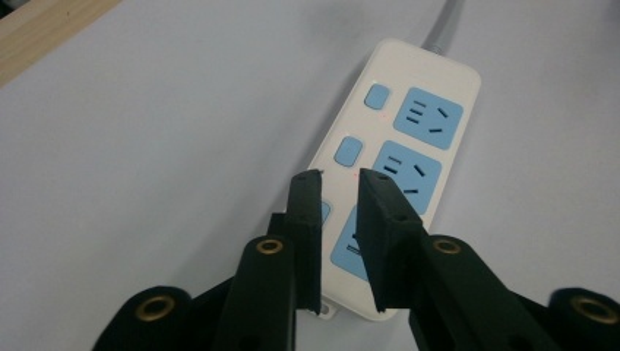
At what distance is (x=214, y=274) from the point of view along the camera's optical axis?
181 mm

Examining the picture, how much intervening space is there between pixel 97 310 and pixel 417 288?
181 mm

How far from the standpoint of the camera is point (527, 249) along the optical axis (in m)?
0.187

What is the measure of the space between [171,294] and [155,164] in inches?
6.50

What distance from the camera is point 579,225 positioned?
19.2 centimetres

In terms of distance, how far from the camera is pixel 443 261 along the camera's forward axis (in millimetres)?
67

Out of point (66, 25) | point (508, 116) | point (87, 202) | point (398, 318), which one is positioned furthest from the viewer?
point (66, 25)

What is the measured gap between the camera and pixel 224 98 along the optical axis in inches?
8.91

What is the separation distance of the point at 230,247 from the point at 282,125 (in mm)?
88

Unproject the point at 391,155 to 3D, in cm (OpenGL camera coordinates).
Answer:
(4.5, 1.1, -17.8)

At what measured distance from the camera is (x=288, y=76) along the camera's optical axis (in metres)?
0.234

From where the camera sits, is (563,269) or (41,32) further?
(41,32)

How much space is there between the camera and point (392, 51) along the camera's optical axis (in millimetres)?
206

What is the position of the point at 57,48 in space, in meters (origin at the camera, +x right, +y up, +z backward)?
(-0.194, 0.098, -0.242)

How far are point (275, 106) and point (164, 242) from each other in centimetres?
11.4

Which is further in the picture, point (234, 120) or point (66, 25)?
point (66, 25)

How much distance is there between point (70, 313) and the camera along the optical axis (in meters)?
0.173

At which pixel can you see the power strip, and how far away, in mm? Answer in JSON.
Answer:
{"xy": [408, 125], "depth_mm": 185}
